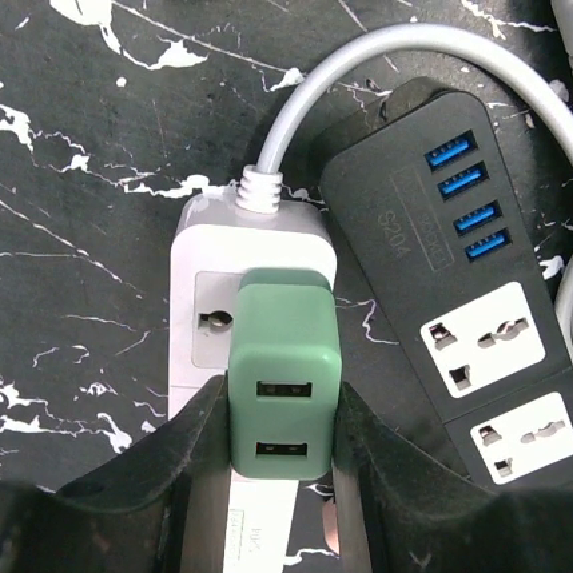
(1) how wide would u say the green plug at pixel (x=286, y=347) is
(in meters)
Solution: 0.026
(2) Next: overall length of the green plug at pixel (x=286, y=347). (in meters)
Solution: 0.057
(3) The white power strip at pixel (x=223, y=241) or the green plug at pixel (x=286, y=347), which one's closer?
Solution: green plug
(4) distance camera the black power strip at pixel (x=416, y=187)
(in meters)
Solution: 0.144
